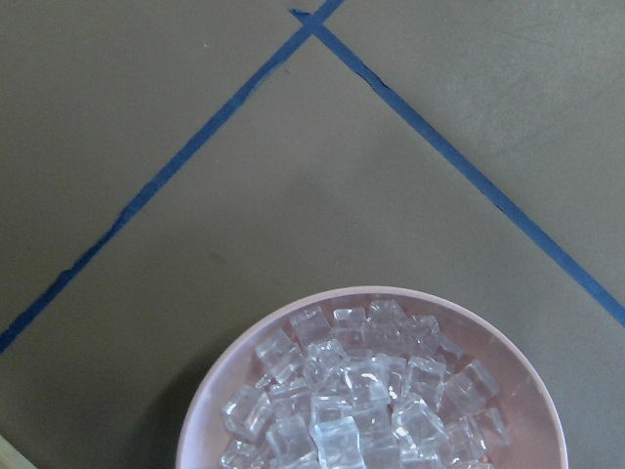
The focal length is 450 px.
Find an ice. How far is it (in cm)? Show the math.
Pixel: (246, 414)
Opposite edges: (233, 434), (262, 390)
Span in the image = sqrt((262 - 233)^2 + (434 - 390)^2) = 53 px
Physical span: about 3.2 cm
Distance from the camera = focal length * physical span / span in the image = 450 * 3.2 / 53 = 27.2 cm
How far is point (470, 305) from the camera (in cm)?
33.0
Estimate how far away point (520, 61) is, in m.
0.33
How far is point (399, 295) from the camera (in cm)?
23.6
